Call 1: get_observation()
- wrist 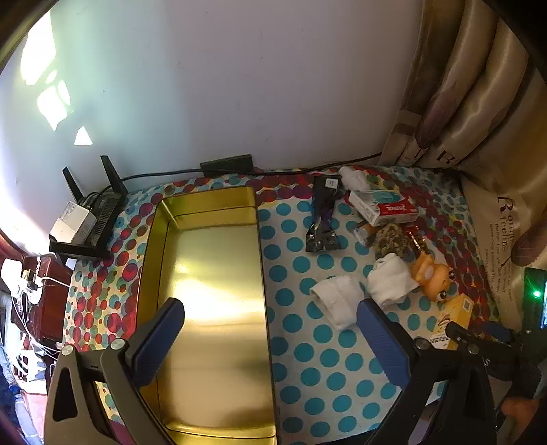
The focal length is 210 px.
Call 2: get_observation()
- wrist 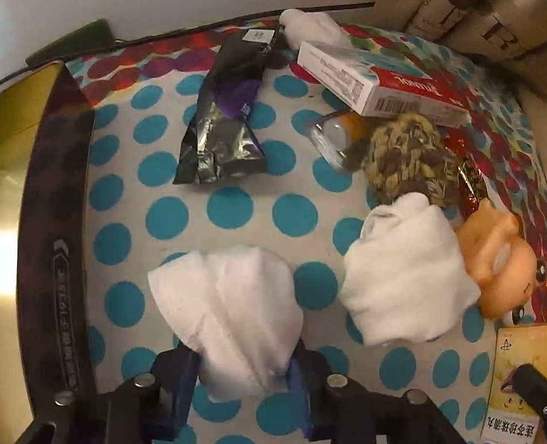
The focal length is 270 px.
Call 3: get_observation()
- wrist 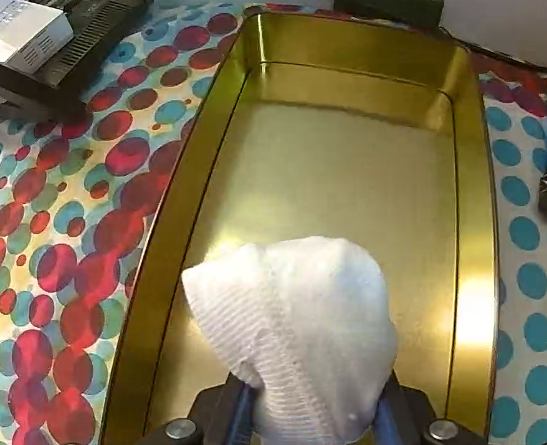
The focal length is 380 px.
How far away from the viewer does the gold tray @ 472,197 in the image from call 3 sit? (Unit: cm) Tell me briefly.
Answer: 18.9 cm or so.
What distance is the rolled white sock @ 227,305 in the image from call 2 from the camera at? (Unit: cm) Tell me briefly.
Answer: That's 9.0 cm.
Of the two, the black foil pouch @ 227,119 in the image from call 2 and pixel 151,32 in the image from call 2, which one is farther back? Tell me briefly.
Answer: Pixel 151,32 in the image from call 2, by depth.
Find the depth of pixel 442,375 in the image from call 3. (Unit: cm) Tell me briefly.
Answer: I'd say 17.4 cm.
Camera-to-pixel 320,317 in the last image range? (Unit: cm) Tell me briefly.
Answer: 8.9 cm from the camera.
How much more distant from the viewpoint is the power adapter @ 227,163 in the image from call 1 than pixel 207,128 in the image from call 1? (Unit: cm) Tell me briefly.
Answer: The power adapter @ 227,163 in the image from call 1 is 6.1 cm farther back.
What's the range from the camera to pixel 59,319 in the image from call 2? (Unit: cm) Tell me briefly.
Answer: I'd say 8.7 cm.
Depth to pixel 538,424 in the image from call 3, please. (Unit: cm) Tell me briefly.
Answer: About 15.7 cm.
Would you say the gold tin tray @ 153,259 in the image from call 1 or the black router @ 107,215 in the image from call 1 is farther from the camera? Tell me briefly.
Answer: The black router.
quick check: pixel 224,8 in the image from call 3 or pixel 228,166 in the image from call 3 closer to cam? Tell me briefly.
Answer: Pixel 228,166 in the image from call 3, I think.
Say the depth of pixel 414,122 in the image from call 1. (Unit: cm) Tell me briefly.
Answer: That's 29.4 cm.
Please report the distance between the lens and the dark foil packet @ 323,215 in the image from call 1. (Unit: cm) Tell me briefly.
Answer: 29.4 cm from the camera.
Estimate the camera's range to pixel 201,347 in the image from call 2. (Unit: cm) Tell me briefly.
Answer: Somewhere near 8.7 cm.
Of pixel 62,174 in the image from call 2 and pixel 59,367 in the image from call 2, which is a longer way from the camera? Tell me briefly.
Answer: Pixel 62,174 in the image from call 2 is the more distant one.
